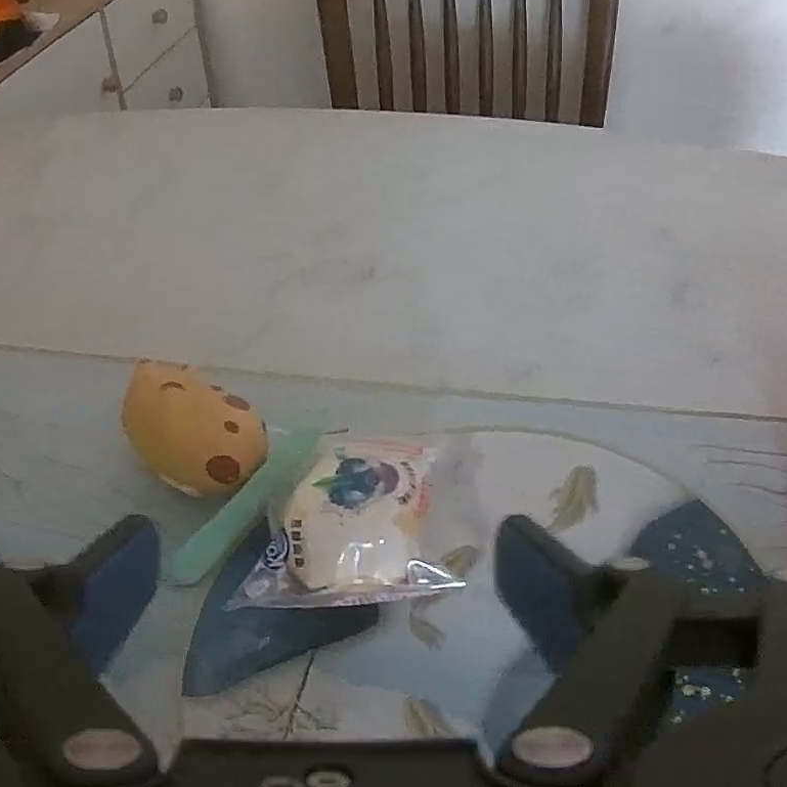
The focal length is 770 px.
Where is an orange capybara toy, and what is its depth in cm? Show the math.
Location: (195, 435)
Opposite edges: (162, 478), (216, 386)
Size in pixels = √((216 - 162)² + (478 - 386)²) = 107 px
Real size ≈ 4.7 cm
Distance = focal length × real size / size in pixels = 770 × 4.7 / 107 = 33.8 cm
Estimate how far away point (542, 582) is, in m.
0.108
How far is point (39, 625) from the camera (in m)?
0.076
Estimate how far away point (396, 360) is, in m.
0.399
